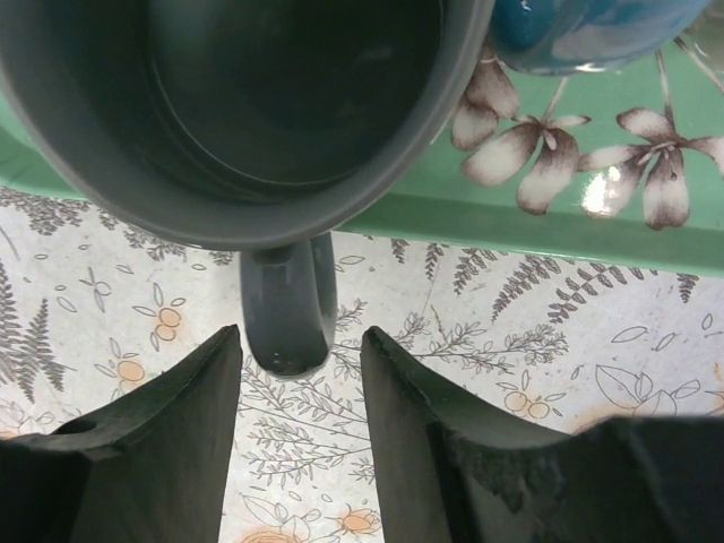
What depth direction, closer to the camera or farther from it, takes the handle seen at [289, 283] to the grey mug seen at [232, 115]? farther
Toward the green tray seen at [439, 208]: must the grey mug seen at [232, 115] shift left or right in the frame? right
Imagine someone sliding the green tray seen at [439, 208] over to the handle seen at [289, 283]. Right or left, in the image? left
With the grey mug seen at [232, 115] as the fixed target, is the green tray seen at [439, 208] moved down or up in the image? up
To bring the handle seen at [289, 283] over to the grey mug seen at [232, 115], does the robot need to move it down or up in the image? up
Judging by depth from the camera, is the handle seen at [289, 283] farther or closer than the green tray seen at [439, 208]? closer
